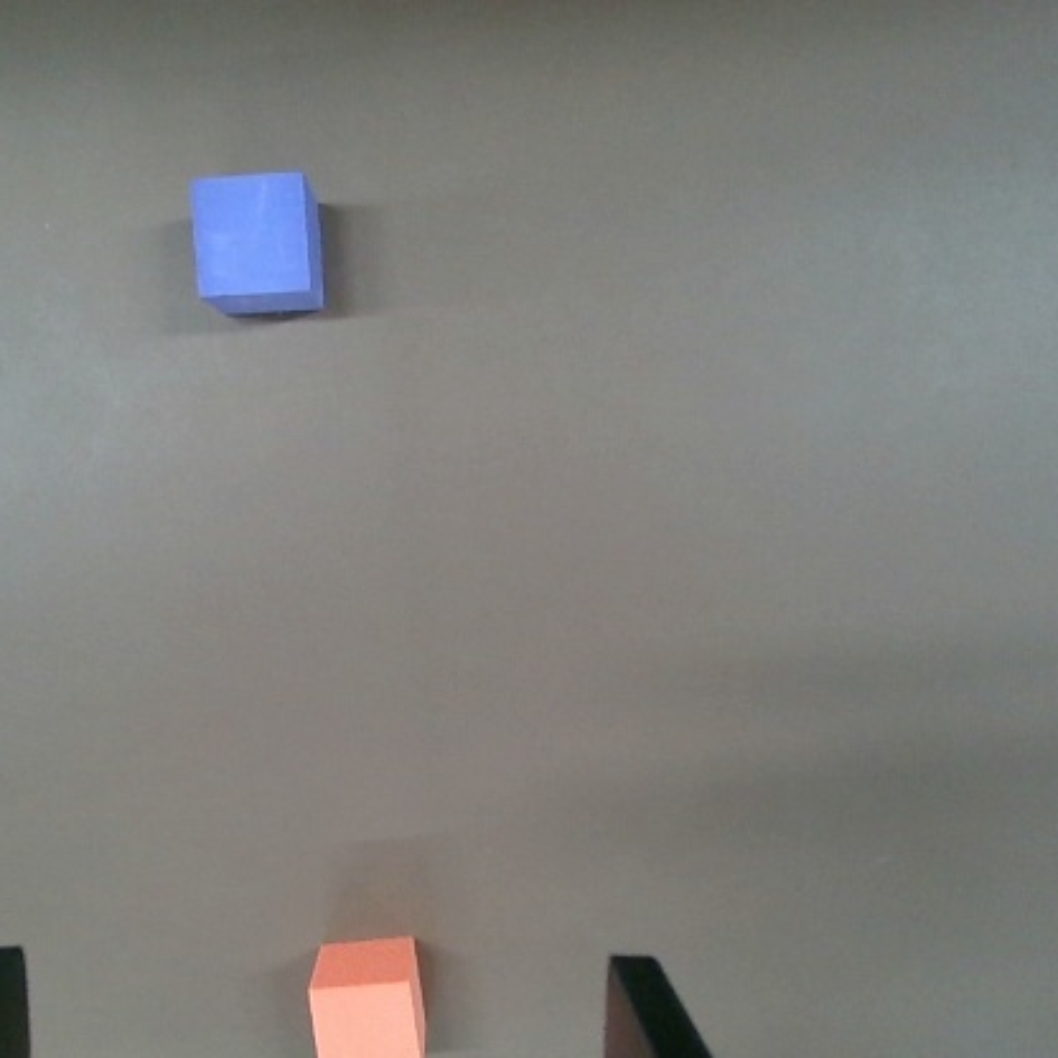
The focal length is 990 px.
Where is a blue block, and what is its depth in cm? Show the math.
Position in the image: (258, 230)
Edge pixels: (197, 248), (319, 240)
Size in the image = √((319 - 197)² + (248 - 240)²) = 122 px
Actual size ≈ 6.4 cm
Distance = focal length · actual size / size in the image = 990 · 6.4 / 122 = 51.9 cm
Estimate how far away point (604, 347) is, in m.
0.565
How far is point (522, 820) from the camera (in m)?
0.611
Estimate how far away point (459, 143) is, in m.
0.552
